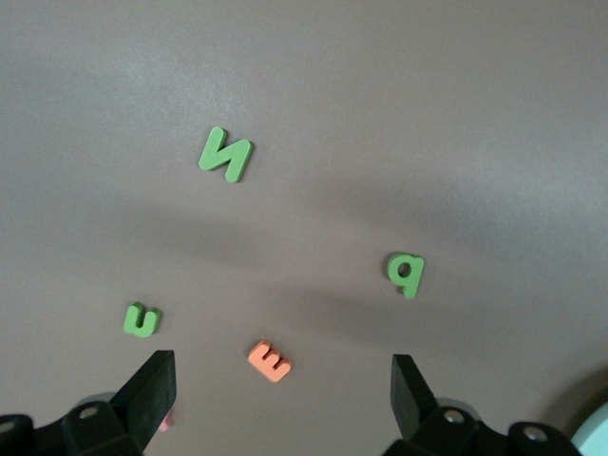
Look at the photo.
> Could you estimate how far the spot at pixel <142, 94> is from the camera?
About 10.1 inches
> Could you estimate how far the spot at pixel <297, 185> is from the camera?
About 10.5 inches
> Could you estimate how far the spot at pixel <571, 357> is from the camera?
About 11.4 inches
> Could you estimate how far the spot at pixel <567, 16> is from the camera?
About 9.4 inches
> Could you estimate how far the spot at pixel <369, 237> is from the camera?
About 10.8 inches
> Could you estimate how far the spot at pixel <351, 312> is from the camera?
About 11.3 inches
